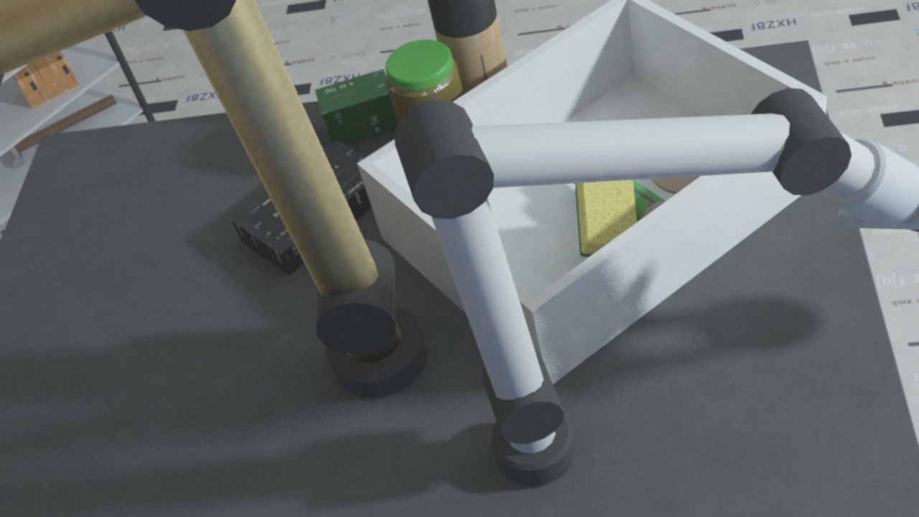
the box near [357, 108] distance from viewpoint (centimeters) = 146
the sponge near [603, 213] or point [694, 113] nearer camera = sponge near [603, 213]
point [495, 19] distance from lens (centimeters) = 137
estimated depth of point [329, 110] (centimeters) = 146
